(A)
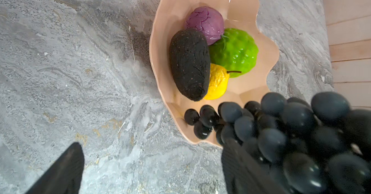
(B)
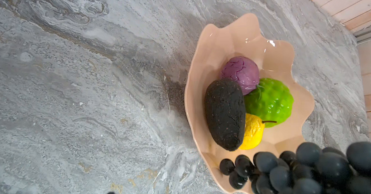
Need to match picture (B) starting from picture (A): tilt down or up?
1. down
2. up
2

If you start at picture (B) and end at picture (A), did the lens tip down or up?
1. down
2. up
1

